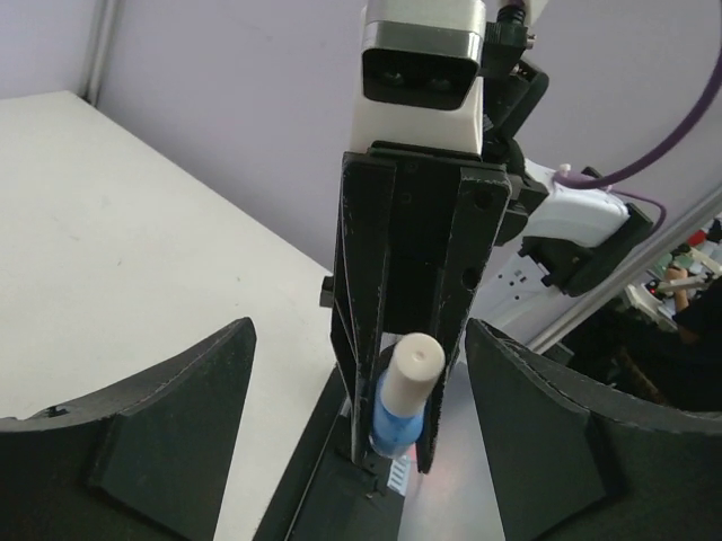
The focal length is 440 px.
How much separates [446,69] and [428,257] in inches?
3.31

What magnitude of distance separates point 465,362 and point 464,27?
819 millimetres

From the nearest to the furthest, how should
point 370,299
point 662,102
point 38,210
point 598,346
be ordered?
point 370,299 < point 38,210 < point 662,102 < point 598,346

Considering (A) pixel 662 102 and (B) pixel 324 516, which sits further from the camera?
(A) pixel 662 102

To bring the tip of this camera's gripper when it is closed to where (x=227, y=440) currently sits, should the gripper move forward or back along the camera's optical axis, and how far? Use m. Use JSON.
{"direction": "back", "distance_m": 0.027}

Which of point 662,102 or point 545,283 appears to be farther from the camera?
point 662,102

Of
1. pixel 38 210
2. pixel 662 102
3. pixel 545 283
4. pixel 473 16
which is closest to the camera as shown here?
pixel 473 16

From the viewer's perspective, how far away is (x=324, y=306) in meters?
0.25

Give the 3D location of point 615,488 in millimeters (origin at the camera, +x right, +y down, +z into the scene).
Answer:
(36, 30, 62)

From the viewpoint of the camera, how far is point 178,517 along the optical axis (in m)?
0.09

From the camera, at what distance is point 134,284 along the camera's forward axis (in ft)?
2.01

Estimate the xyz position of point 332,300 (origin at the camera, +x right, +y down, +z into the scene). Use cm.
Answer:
(-1.6, 1.2, 23.1)

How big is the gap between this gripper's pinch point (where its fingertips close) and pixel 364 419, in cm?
5.7

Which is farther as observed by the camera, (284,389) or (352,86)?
(352,86)

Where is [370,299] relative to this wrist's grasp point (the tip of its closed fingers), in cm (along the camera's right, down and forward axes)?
(0.5, -0.8, 4.1)

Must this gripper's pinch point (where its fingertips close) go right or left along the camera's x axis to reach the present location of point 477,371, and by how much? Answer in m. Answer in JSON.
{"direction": "right", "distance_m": 0.036}

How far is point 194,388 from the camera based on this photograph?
0.326 ft

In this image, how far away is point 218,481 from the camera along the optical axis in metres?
0.12

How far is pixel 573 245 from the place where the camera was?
49.0 centimetres

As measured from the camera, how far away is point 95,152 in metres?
0.75

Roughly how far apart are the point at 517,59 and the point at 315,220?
2.435 ft

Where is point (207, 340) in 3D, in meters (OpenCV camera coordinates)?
(-0.042, 0.017, 0.119)

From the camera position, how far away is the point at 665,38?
2.021ft

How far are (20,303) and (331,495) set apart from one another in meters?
0.43

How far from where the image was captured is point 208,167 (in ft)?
2.92

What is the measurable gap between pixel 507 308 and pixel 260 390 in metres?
0.34

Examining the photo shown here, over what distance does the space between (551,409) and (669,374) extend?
2.10 m
